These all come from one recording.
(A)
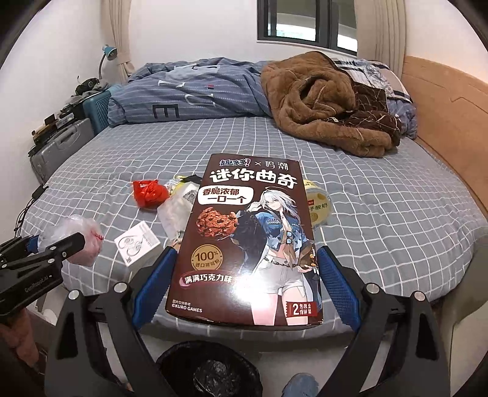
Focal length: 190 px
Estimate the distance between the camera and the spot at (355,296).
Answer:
The depth is 0.064 m.
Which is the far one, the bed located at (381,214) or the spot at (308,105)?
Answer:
Farther: the spot at (308,105)
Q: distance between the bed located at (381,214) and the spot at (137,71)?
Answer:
About 1.519 m, straight-line.
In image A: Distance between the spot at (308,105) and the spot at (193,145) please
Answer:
Around 0.497 m.
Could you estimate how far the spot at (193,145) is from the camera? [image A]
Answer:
It's about 0.639 m away.
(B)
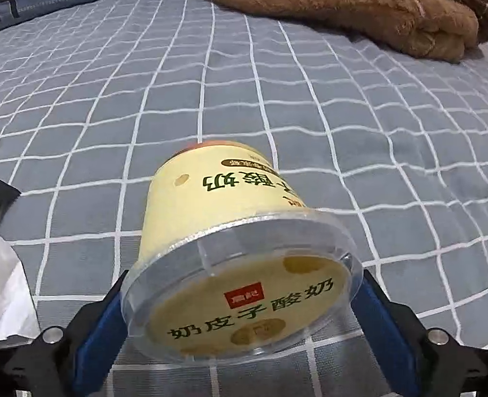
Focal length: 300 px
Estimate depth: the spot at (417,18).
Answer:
It's roughly 0.295 m from the lens.
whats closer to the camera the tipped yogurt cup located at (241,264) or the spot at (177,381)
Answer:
Going with the tipped yogurt cup located at (241,264).
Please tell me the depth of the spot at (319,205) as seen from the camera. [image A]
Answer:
I'd say 0.324 m.
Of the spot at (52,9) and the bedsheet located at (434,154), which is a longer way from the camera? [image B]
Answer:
The spot at (52,9) is the more distant one.
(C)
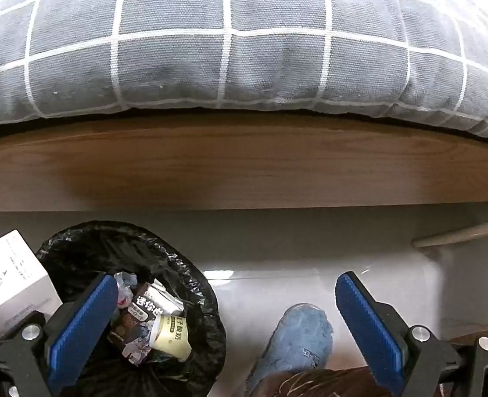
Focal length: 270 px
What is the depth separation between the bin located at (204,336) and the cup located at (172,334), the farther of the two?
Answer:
0.121 m, approximately.
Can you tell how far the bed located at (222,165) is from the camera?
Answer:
0.219 m from the camera.
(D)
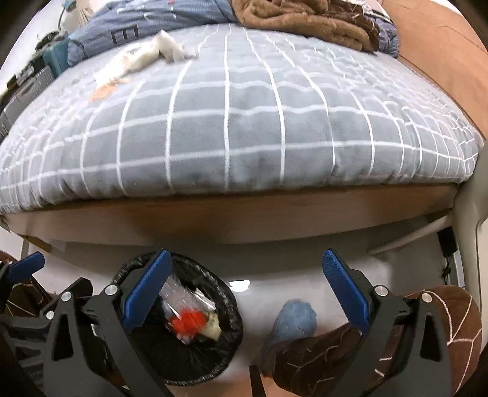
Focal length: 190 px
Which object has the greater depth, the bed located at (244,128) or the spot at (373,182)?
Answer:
Farther: the spot at (373,182)
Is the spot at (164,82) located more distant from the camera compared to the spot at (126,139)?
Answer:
yes
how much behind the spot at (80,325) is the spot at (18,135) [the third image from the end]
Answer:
Roughly 0.135 m farther from the camera.
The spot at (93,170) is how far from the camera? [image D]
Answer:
I'd say 0.132 m.
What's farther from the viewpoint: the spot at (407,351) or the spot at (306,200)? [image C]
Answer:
The spot at (306,200).
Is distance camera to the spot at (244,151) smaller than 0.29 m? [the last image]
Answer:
yes
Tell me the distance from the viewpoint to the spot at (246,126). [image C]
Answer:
Roughly 0.169 m from the viewpoint.
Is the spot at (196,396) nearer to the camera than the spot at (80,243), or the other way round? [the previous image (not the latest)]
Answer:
Pretty sure it's the spot at (196,396).
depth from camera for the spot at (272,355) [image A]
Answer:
0.209 m, roughly.
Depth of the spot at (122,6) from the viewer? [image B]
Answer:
The depth is 0.464 m.
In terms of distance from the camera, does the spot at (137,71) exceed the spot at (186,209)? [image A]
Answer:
yes
